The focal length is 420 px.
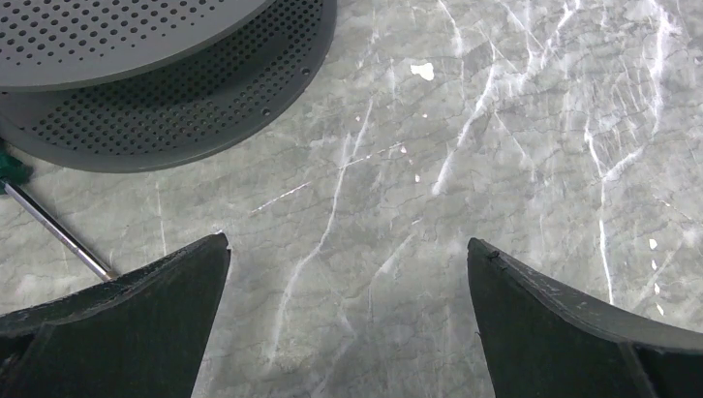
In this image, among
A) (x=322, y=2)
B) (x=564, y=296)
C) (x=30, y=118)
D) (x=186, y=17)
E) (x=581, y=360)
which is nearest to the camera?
(x=581, y=360)

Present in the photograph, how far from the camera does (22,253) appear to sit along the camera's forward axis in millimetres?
181

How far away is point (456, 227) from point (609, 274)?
0.229ft

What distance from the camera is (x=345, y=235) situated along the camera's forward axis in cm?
18.5

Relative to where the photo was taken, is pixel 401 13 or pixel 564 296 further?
pixel 401 13

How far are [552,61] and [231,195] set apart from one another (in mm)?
180

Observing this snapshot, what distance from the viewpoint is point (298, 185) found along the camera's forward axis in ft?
0.64

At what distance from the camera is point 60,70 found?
0.14m

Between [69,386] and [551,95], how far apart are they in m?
0.23

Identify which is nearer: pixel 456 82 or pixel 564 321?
pixel 564 321

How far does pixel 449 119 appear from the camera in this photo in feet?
0.68

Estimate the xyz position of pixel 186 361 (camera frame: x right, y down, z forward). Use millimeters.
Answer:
(-46, 46, 119)

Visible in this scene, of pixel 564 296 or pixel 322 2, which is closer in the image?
pixel 564 296

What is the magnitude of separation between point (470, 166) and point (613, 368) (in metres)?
0.14

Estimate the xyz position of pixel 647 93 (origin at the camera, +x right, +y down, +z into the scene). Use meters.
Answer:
(0.157, -0.056, 0.214)

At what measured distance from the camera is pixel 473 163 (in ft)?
0.65

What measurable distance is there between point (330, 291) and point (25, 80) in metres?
0.13

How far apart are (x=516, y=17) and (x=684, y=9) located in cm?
10.2

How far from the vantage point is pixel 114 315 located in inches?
3.33

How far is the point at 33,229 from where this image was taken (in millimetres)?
185

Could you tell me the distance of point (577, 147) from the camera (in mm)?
202

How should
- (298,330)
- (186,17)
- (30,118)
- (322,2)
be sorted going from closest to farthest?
(186,17) < (298,330) < (30,118) < (322,2)

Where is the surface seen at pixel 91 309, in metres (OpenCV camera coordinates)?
(-0.051, 0.022, 0.082)
